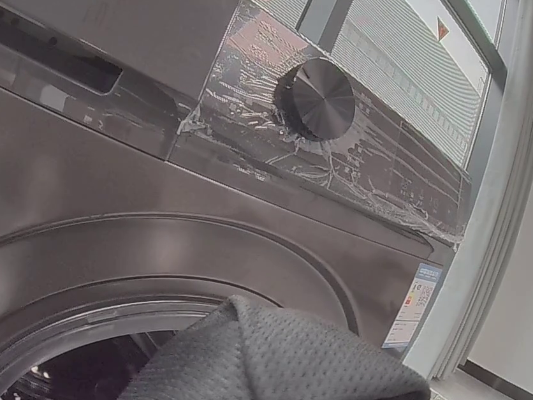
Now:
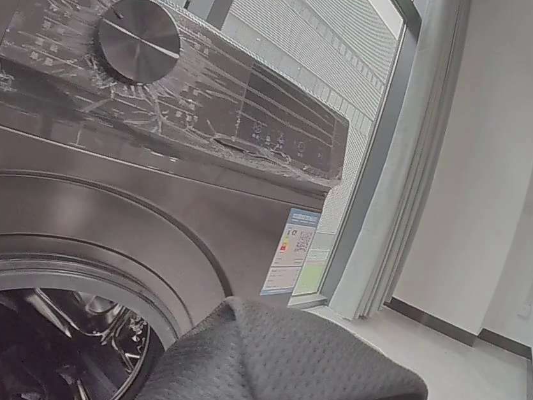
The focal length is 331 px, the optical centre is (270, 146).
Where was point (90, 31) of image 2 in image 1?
[279, 87]
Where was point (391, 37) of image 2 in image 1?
[473, 89]
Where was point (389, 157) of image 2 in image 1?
[474, 212]
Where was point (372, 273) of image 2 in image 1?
[451, 332]
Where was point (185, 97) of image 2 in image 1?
[351, 154]
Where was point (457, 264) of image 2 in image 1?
out of view
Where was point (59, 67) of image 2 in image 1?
[253, 119]
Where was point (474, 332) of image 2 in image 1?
out of view
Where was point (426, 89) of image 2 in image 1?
[512, 141]
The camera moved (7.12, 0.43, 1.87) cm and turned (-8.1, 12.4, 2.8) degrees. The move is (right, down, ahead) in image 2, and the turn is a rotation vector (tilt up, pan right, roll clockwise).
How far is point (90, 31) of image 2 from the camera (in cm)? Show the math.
Match in image 1: (279, 87)
Lens distortion: too large to triangulate
Depth by eye ≈ 18.9 cm
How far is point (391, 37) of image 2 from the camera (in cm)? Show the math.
Match in image 1: (473, 89)
Lens distortion: too large to triangulate
Depth by eye ≈ 202.8 cm
